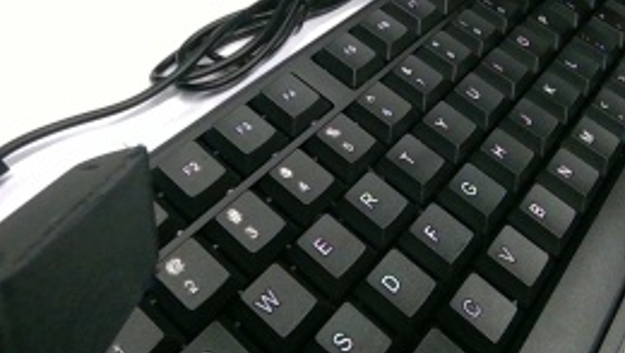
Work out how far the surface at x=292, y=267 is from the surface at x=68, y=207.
0.071 meters.
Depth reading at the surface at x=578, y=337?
0.130 meters.
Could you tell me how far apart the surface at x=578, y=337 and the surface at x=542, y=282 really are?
0.016 meters.
